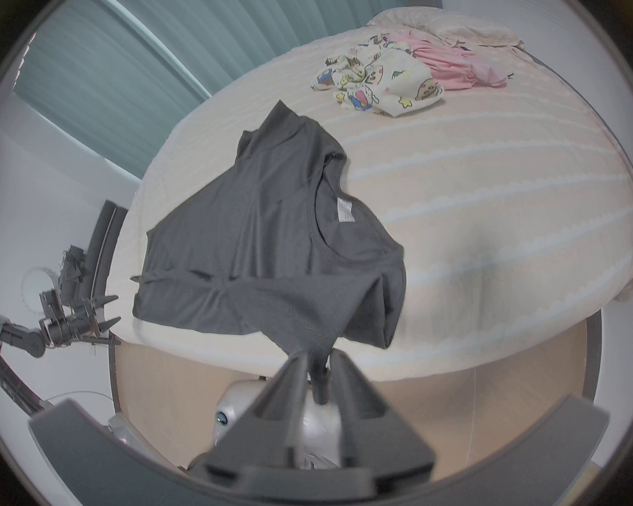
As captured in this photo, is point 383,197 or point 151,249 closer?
point 383,197

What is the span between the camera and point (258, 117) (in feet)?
1.362

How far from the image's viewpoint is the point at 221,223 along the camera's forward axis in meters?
0.301

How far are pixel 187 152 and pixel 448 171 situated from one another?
0.825 m

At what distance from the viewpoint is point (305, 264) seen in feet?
0.713

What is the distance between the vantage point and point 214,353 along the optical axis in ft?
0.759

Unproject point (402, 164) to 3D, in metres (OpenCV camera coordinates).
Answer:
(0.117, -0.120, 0.217)

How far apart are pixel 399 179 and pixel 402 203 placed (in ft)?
0.125

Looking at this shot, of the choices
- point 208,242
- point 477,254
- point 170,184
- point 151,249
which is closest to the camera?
point 477,254

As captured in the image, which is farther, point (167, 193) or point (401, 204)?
point (167, 193)

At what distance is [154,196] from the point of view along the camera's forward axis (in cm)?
56.1

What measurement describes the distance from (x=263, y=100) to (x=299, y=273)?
1.936ft

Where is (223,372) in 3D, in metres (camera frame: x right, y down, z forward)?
(-0.439, 0.561, 0.691)

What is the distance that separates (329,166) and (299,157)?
2.62 inches

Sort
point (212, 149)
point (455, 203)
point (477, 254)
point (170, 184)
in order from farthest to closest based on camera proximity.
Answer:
1. point (170, 184)
2. point (212, 149)
3. point (455, 203)
4. point (477, 254)

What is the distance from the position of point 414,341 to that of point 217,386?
0.951m

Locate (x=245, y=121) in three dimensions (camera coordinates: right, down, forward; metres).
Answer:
(-0.205, -0.385, 0.437)

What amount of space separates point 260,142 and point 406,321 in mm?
402

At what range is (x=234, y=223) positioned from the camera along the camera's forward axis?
0.939 feet

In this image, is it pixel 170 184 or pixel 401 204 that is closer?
pixel 401 204

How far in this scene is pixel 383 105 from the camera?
0.231 meters

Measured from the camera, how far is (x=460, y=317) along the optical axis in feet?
0.471

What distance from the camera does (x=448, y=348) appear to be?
141mm
